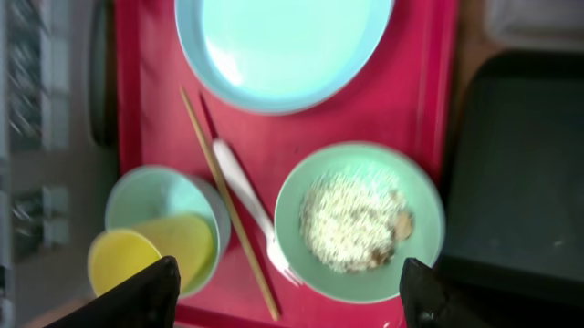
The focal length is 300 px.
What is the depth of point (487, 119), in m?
0.227
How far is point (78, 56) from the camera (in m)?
0.273
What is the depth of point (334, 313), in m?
0.278
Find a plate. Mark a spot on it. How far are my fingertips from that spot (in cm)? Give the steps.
Where the fingertips would meet: pixel (288, 271), depth ~ 9.5 cm
Plate: pixel (276, 53), depth ~ 26.1 cm
Forward = object depth - fingertip depth = 26.1 - 9.5 = 16.6 cm
Right of the fingertips ~ -1.1 cm
Down from the fingertips ~ -13.2 cm
Total distance = sqrt(forward**2 + right**2 + down**2) = sqrt(16.6**2 + (-1.1)**2 + (-13.2)**2) = 21.2 cm
